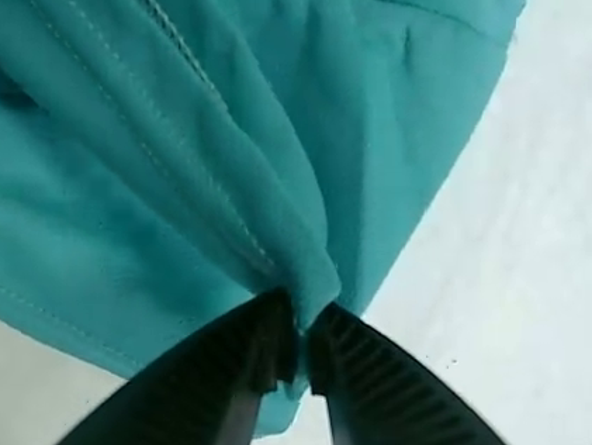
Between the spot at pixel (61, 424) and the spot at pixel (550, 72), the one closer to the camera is the spot at pixel (550, 72).
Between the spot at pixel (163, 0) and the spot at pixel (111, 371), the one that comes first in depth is the spot at pixel (163, 0).
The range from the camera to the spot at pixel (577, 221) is 16.5 centimetres.
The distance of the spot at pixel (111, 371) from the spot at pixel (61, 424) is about 3.0 centimetres.
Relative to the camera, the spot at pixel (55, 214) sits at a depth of 15.5 centimetres.
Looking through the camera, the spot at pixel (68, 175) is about 15.3 centimetres away.
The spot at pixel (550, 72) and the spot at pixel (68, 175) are 11.9 centimetres apart.
